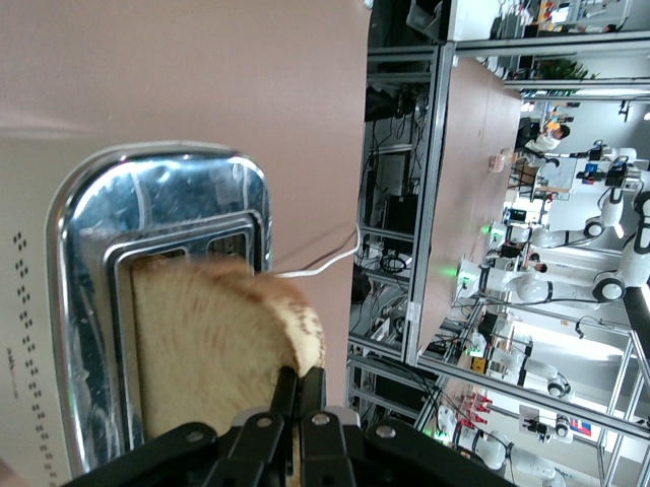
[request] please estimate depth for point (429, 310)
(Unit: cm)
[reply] Somewhere near 163 centimeters.
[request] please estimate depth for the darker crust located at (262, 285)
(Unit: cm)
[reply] Somewhere near 16 centimeters.
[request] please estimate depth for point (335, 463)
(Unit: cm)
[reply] Somewhere near 9 centimeters.
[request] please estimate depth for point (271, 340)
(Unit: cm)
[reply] Somewhere near 15 centimeters.
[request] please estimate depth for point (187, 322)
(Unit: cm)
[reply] Somewhere near 18 centimeters.
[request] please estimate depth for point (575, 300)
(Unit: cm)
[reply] Somewhere near 184 centimeters.
